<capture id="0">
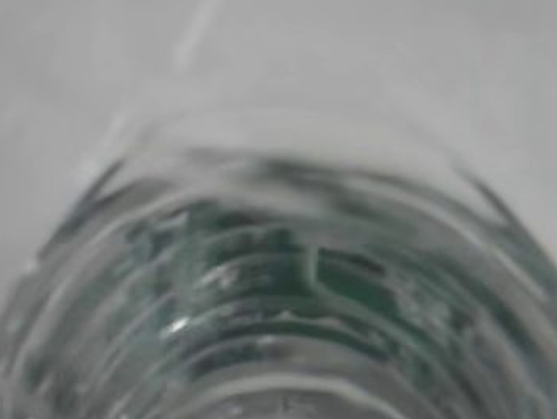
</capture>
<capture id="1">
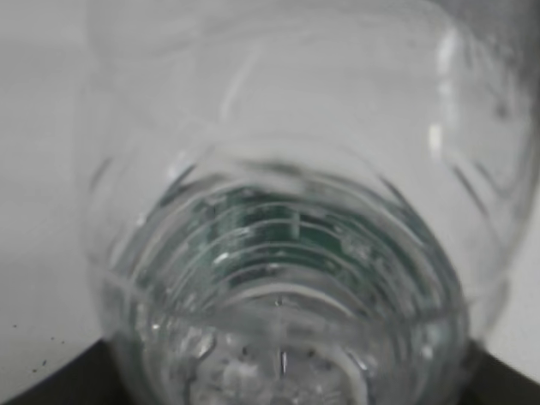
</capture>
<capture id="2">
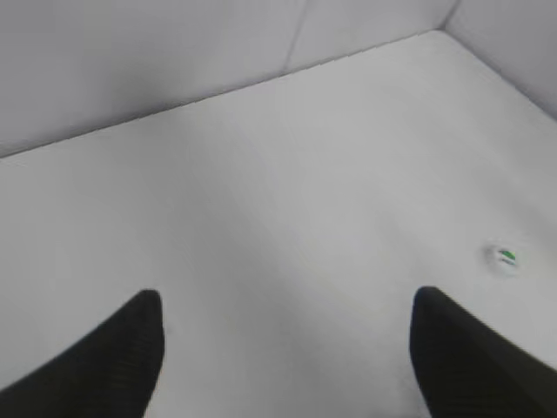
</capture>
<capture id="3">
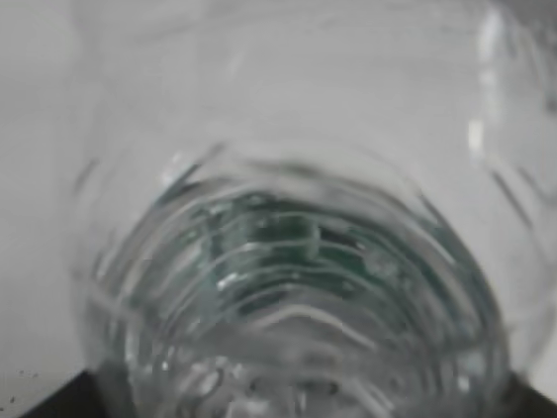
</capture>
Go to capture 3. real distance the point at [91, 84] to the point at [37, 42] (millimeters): 73
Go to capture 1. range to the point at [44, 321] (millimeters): 160
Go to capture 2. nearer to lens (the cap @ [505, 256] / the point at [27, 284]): point at [27, 284]
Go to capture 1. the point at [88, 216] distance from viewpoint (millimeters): 210
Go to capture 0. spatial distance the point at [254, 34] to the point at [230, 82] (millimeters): 26
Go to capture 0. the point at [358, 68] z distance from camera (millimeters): 286
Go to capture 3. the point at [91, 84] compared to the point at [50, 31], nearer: point at [91, 84]
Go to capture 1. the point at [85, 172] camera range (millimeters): 226
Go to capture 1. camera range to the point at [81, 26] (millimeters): 356
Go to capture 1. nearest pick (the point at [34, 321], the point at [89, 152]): point at [34, 321]
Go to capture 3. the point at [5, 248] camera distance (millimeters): 189
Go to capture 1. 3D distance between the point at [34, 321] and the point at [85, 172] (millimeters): 91
